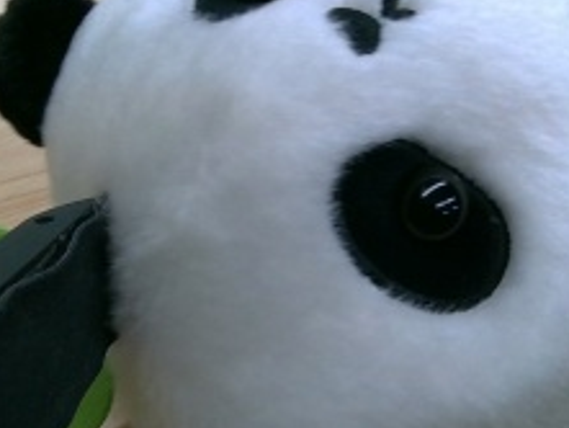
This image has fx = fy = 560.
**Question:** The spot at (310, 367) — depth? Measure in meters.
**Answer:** Roughly 0.079 metres

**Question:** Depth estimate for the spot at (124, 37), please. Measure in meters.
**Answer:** Roughly 0.092 metres

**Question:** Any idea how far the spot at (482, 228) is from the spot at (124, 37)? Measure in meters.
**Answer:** Roughly 0.063 metres

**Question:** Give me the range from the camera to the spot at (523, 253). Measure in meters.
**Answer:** Roughly 0.079 metres

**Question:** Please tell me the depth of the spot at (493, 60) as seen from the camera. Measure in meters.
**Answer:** Roughly 0.078 metres

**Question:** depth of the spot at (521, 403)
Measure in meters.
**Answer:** Roughly 0.079 metres

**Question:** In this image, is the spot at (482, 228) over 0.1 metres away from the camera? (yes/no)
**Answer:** No

